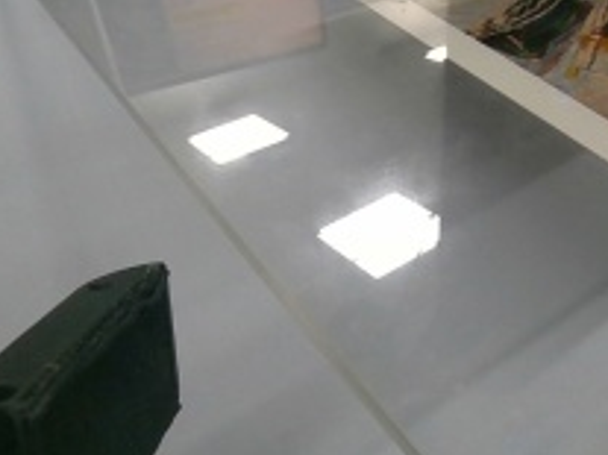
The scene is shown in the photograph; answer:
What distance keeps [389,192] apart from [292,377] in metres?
0.06

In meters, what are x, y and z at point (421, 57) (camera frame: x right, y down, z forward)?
(0.041, -0.059, 0.221)

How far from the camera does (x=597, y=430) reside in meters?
0.15

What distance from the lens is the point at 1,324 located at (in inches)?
6.07

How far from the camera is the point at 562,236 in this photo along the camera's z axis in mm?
185

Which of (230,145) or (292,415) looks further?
(230,145)

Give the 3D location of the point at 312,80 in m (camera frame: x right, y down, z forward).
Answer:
(0.004, -0.047, 0.208)

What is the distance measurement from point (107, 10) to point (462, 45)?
0.12 meters

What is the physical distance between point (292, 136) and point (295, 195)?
2.2cm

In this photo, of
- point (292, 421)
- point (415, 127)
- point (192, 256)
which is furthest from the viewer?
point (415, 127)

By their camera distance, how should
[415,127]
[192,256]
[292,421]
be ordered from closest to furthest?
[292,421] → [192,256] → [415,127]

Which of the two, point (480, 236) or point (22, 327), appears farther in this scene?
point (480, 236)

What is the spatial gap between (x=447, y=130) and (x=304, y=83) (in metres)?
0.05

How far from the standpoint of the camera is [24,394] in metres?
0.06

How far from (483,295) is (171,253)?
3.30 inches

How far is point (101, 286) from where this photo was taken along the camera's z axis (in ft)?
0.29

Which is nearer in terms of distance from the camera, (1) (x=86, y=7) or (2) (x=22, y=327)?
(2) (x=22, y=327)

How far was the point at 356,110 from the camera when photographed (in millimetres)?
204

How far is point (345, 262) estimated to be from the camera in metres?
0.17

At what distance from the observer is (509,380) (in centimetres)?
15.8

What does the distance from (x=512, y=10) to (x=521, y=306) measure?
8.6cm

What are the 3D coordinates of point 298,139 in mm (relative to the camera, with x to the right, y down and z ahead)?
(-1, -26, 195)

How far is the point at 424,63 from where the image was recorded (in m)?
0.22
